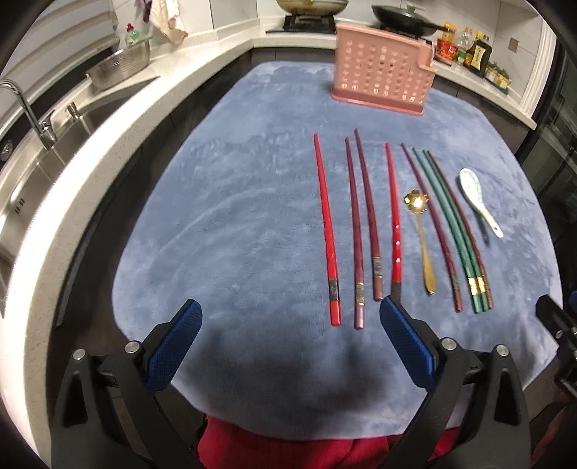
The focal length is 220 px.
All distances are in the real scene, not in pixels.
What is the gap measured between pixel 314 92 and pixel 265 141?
0.19 meters

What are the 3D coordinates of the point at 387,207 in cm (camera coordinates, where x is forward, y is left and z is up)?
(22.4, -10.7, 2.9)

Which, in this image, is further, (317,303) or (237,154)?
(237,154)

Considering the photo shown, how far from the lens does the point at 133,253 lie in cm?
20.6

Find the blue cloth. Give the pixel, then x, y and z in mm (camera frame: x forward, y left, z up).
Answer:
[234, 198], at (233, 59, 38)

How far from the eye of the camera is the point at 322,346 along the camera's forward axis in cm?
16.0

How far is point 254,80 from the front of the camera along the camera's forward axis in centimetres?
39.8

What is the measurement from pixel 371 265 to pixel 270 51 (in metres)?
0.79

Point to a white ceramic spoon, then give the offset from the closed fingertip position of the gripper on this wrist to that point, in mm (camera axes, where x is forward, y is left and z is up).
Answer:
(475, 198), offset (88, -253, 83)

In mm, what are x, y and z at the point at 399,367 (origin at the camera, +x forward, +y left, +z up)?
(146, -93, -112)

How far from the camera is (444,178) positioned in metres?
0.25

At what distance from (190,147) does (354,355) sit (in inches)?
12.95

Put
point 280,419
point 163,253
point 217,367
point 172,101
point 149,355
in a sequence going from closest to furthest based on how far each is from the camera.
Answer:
point 149,355 → point 280,419 → point 217,367 → point 163,253 → point 172,101

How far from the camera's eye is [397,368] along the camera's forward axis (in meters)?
0.14

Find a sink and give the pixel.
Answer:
(43, 152)

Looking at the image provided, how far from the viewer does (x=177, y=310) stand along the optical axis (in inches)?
6.94

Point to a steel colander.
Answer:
(120, 66)

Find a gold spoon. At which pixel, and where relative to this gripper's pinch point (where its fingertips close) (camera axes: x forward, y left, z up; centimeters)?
(420, 231), offset (7.9, -14.1, 3.9)

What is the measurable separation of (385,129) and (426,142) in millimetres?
73

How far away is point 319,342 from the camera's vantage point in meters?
0.16

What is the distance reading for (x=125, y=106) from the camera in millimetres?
277

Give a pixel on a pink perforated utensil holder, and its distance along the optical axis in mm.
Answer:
[382, 72], 275 mm

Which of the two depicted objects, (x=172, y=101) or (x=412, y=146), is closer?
(x=412, y=146)
